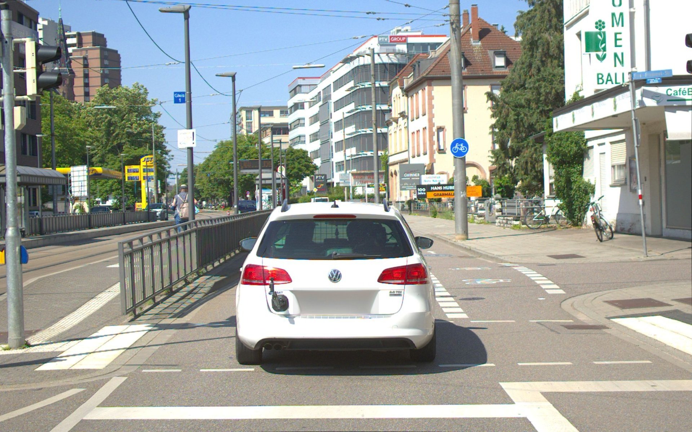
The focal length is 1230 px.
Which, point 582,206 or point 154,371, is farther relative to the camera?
point 582,206

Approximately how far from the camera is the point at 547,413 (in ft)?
28.3

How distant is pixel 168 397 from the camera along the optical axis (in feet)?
31.3

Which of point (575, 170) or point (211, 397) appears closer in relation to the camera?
point (211, 397)

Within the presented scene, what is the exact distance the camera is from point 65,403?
358 inches

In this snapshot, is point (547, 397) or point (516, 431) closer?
point (516, 431)

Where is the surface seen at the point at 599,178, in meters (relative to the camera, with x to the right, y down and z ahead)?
(8.58, -1.10, 41.45)

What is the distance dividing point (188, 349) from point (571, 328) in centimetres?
430

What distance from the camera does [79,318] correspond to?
1552 centimetres

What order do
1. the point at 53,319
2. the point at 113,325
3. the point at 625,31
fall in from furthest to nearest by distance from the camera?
the point at 625,31 → the point at 53,319 → the point at 113,325

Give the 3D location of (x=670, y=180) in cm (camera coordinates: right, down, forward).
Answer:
(862, -81, 3255)

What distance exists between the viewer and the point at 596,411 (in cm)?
863

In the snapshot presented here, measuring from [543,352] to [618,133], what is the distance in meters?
27.3

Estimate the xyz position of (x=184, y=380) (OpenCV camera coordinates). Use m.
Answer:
(-1.30, 1.37, 10.09)

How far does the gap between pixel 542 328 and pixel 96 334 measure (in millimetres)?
4986

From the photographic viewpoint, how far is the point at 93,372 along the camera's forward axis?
35.8ft

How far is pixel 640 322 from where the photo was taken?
14328 mm

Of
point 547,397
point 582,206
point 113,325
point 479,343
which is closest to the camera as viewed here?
point 547,397

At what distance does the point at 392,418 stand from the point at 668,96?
62.5ft

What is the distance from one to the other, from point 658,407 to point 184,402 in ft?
11.4

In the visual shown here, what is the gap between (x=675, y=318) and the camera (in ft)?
47.6

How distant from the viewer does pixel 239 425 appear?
813 centimetres

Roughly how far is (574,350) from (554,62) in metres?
53.9
